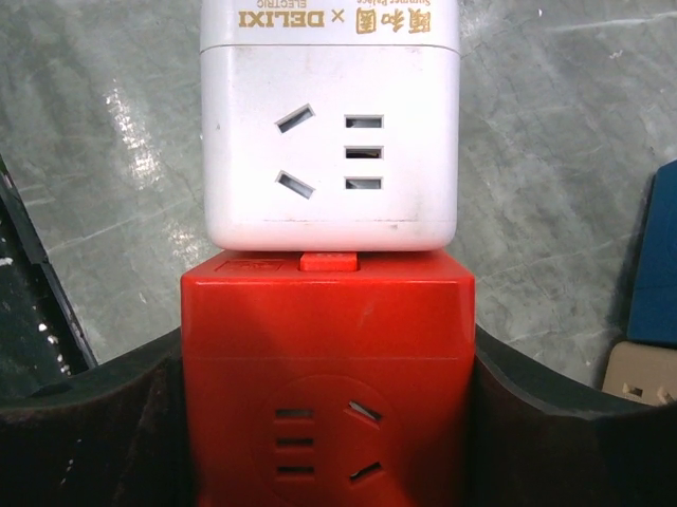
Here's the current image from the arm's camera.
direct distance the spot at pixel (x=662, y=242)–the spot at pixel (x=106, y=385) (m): 0.151
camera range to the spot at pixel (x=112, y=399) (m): 0.070
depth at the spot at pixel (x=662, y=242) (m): 0.135
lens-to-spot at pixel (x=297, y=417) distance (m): 0.091
